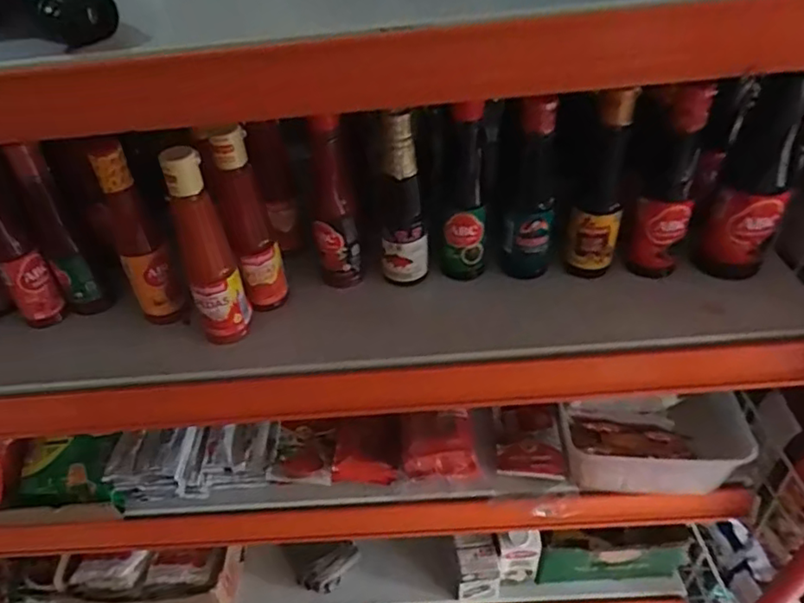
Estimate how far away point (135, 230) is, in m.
0.47
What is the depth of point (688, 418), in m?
0.56
